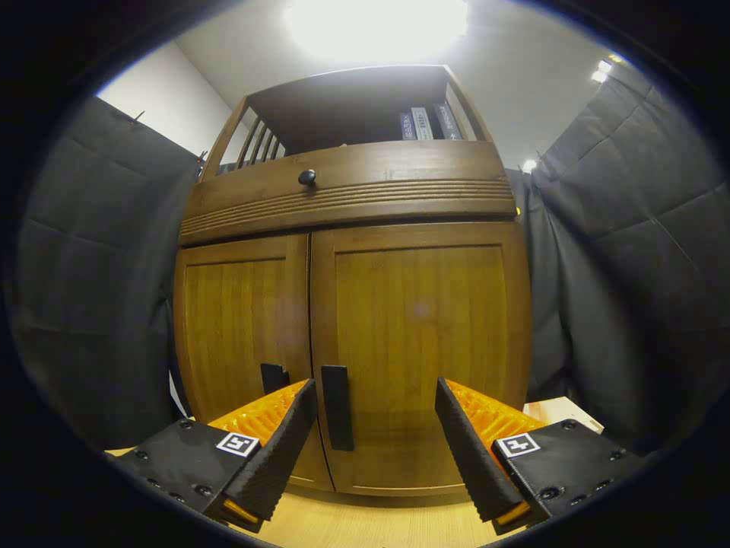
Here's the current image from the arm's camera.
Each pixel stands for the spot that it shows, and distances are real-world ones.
[INFO] spatial distance the spot at pixel (493, 343) to the spot at pixel (486, 253): 12.0 cm.
[INFO] spatial distance the spot at pixel (553, 186) to the spot at pixel (359, 221): 112.8 cm.
[INFO] spatial distance the spot at pixel (392, 97) to the spot at pixel (581, 280): 99.4 cm.
